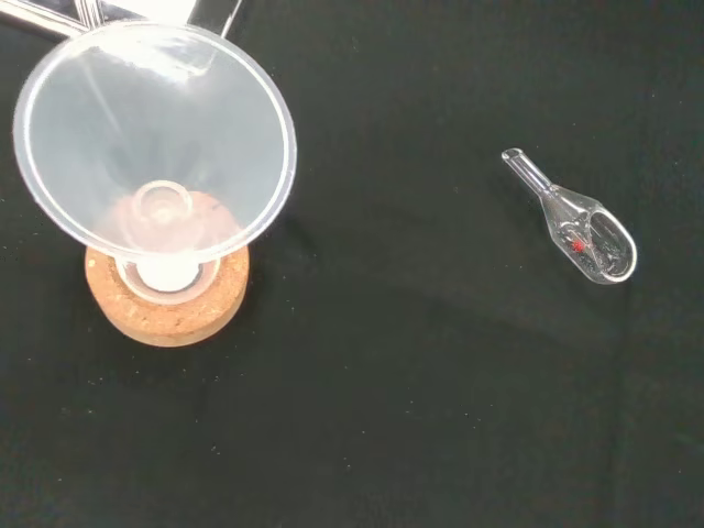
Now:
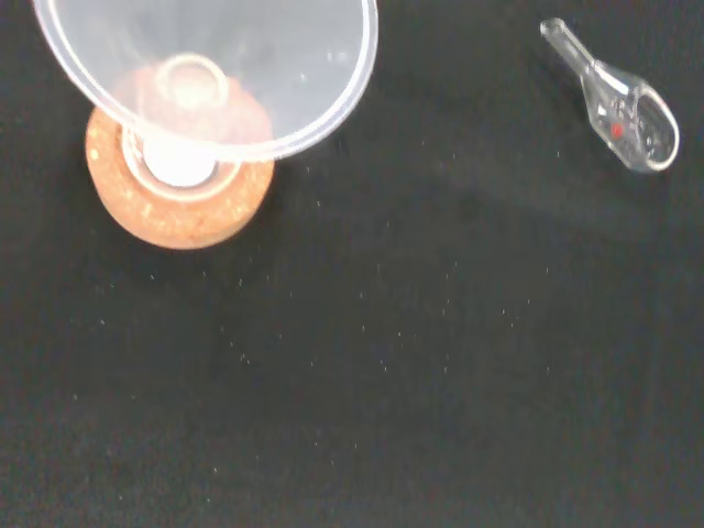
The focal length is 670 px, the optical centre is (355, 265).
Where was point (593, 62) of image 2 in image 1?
[550, 185]
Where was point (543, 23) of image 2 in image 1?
[505, 152]
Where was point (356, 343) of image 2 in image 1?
[321, 438]
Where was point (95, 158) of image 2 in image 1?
[91, 266]
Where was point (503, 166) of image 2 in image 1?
[467, 277]
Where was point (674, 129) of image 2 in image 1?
[631, 245]
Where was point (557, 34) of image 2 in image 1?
[516, 161]
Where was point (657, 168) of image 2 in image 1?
[617, 281]
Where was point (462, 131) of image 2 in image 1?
[429, 245]
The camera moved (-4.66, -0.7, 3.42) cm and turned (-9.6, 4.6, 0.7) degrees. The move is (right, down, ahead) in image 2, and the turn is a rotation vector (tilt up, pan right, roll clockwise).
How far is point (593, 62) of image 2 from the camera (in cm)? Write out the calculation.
Match in image 1: (550, 185)
Lens distortion: small
Corrected for the turn = (550, 185) rotated by (9.6, -4.6, -0.7) degrees = (497, 68)
Shift in x = 497 - 593 = -96 px
Pixels from centre = 497 - 355 = 142 px
Depth = (focal length * move right - pixels from centre * move ahead) / shift = (670 * (-4.66) - 142 * 3.42) / (-96) = (-3122.2 - 485.64) / (-96) = -3607.84 / (-96) = 37.6 cm
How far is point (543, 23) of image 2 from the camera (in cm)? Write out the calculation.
Match in image 1: (505, 152)
Lens distortion: small
Corrected for the turn = (505, 152) rotated by (9.6, -4.6, -0.7) degrees = (452, 33)
Shift in x = 452 - 543 = -91 px
Pixels from centre = 452 - 355 = 97 px
Depth = (focal length * move right - pixels from centre * move ahead) / shift = (670 * (-4.66) - 97 * 3.42) / (-91) = (-3122.2 - 331.74) / (-91) = -3453.94 / (-91) = 38.0 cm
